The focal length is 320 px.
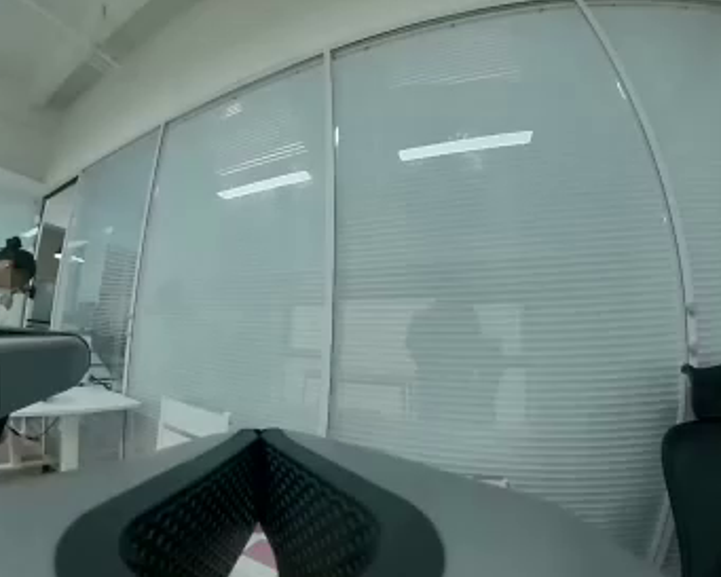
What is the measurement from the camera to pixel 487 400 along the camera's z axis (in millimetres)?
859

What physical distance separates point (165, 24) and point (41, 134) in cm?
179.6

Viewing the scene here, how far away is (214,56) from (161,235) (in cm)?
109.7

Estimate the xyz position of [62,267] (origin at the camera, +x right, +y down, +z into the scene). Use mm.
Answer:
(-2072, -145, 1627)

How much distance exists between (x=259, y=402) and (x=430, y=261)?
0.732 m

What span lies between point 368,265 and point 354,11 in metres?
1.172

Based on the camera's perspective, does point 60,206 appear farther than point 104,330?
Yes

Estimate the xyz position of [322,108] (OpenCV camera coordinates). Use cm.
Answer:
(-12.2, -70.5, 115.7)

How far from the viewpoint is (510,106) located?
944 millimetres

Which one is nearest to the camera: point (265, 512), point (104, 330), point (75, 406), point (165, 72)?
point (265, 512)

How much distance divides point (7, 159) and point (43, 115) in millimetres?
651

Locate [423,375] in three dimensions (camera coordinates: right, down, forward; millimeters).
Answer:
(184, 244, 919)

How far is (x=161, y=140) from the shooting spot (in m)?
1.436

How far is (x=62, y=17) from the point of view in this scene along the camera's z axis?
1198 mm

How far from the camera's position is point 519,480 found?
31.35 inches

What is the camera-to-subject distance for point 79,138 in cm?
186.7

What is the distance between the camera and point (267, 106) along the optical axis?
1.247 metres

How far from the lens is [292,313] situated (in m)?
1.059

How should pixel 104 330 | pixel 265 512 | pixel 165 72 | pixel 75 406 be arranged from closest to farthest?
pixel 265 512 < pixel 75 406 < pixel 104 330 < pixel 165 72

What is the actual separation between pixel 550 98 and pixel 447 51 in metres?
0.401

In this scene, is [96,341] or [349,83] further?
[96,341]

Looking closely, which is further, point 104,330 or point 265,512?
point 104,330

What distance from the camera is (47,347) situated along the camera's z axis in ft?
0.280
